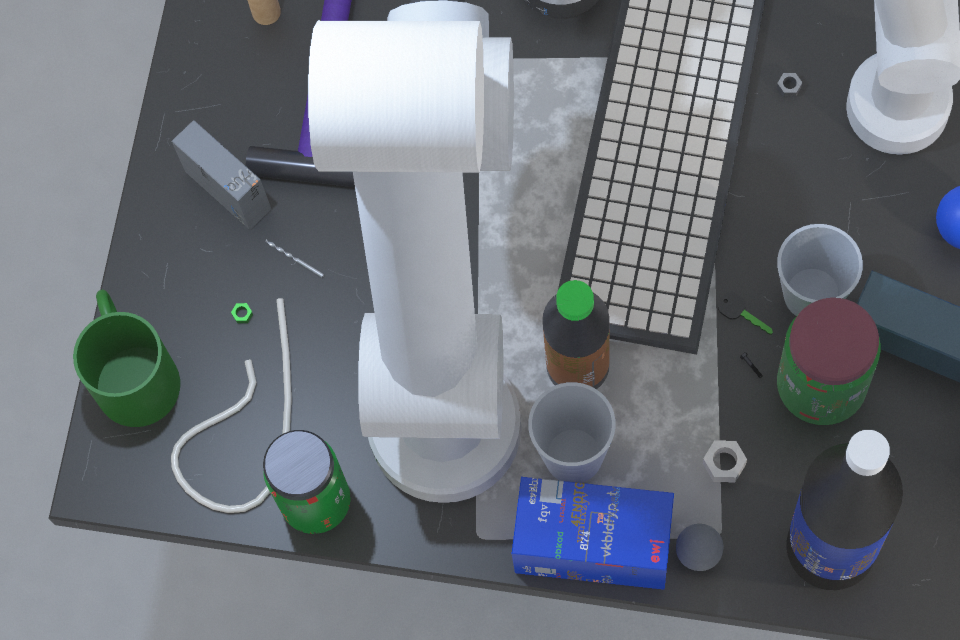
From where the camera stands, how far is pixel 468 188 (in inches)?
82.17

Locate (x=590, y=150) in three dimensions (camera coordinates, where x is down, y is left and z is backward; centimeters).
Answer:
(-15.2, -9.9, -207.6)

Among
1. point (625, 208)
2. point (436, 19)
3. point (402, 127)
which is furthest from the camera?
point (625, 208)

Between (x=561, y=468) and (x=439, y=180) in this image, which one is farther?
(x=561, y=468)

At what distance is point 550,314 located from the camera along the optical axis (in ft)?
6.216

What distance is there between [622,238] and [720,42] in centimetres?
21.0

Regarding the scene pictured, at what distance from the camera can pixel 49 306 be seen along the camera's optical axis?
3.082m

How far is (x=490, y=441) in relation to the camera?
197.1 centimetres

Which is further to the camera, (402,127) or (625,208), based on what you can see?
(625,208)

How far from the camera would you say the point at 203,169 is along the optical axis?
2.029 meters

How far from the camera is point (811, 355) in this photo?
6.198ft

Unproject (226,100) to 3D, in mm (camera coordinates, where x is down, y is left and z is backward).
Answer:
(-201, 233, -2128)

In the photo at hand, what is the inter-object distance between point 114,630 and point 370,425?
119.9cm

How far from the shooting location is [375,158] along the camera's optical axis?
1537mm

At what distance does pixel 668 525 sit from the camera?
1900mm

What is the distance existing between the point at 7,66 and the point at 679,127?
1.410m

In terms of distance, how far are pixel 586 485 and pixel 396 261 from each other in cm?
34.3
